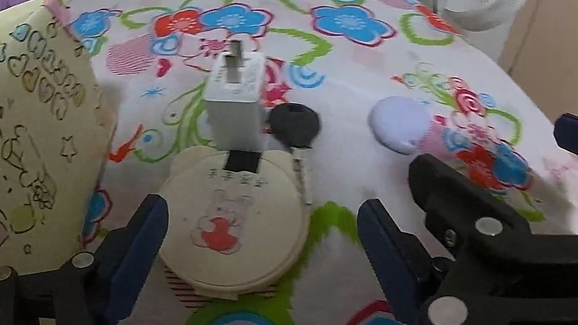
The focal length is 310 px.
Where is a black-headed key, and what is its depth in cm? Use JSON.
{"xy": [296, 137], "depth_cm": 17.0}
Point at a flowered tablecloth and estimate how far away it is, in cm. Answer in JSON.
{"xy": [357, 79], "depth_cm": 21.3}
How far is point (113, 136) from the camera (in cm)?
18.3
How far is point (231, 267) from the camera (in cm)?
11.8
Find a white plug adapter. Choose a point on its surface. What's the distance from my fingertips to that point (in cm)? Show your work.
Where the fingertips would meet: pixel (259, 198), depth ≈ 13.1 cm
White plug adapter: pixel (233, 102), depth ≈ 13.9 cm
Forward = object depth − fingertip depth = 13.9 − 13.1 = 0.8 cm
Right of the fingertips ≈ -1.1 cm
Down from the fingertips ≈ -4.2 cm
Distance = √(forward² + right² + down²) = √(0.8² + (-1.1)² + (-4.2)²) = 4.4 cm
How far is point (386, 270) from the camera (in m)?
0.077
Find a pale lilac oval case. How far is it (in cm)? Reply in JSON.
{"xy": [399, 123], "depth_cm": 17.5}
